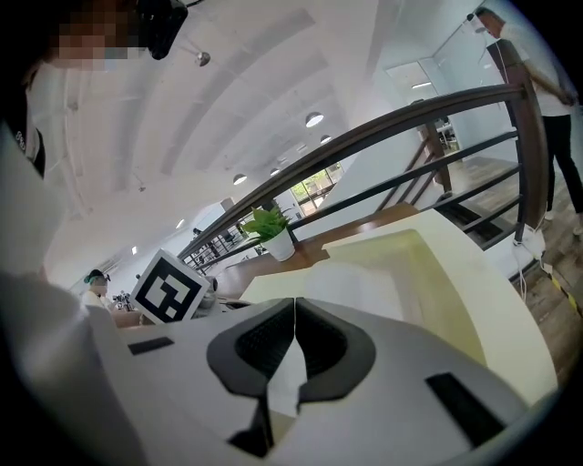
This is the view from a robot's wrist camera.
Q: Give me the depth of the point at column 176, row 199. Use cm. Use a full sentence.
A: The point at column 176, row 199 has a depth from the camera of 391.4 cm.
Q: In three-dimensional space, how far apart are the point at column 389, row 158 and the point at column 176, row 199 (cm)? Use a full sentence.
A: distance from the point at column 389, row 158 to the point at column 176, row 199 is roughly 593.5 cm
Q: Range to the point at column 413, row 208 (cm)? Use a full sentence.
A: The point at column 413, row 208 has a depth from the camera of 31.6 cm.
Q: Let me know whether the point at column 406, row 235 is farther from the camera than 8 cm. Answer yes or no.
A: yes
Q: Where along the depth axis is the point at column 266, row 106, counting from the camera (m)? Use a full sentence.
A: The range from the camera to the point at column 266, row 106 is 2.956 m.
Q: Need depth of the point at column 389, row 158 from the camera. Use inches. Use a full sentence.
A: The point at column 389, row 158 has a depth from the camera of 58.5 in.
